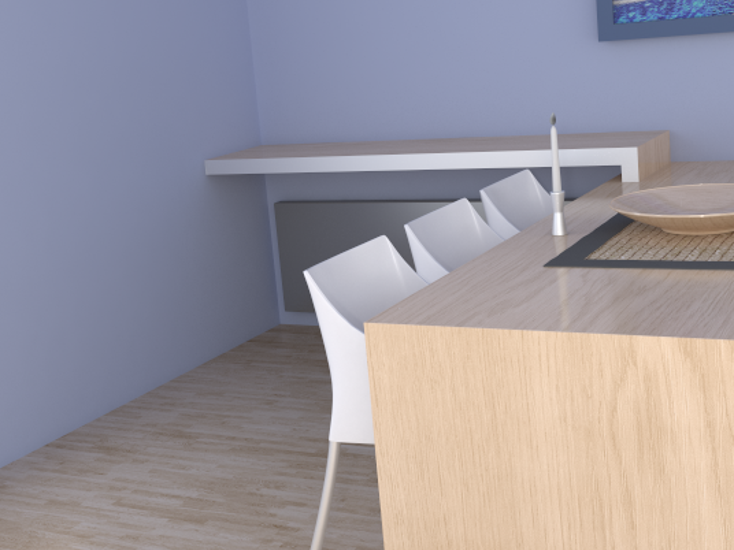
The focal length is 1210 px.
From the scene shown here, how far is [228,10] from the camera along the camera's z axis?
5.21m

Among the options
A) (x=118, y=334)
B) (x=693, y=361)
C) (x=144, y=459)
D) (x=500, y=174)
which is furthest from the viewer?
(x=500, y=174)

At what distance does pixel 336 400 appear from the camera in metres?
2.98

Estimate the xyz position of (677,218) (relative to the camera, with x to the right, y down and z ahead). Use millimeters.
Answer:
(798, -147, 3168)

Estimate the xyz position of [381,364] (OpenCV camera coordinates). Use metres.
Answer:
(0.03, 0.20, 2.71)

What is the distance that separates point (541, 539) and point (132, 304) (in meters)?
2.45

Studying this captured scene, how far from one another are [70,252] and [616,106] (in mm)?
2142

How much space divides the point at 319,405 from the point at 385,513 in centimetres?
166

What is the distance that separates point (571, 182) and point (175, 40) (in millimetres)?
1693

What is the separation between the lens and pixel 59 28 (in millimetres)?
4266

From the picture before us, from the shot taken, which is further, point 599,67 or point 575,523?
point 599,67

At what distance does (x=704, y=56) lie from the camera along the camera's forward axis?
452 centimetres

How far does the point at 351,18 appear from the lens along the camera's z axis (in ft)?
16.8

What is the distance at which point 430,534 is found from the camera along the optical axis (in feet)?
9.03

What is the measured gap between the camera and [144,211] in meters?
4.73

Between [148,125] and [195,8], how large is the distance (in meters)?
0.60

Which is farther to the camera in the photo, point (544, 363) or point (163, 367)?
point (163, 367)

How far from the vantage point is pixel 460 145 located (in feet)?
15.6

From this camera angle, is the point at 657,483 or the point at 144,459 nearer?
the point at 657,483

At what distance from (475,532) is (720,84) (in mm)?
2458

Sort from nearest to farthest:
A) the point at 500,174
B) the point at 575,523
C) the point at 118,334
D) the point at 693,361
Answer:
the point at 693,361, the point at 575,523, the point at 118,334, the point at 500,174

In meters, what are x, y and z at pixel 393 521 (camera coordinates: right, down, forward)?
(0.06, 0.56, 2.79)

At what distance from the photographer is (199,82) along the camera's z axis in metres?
5.03
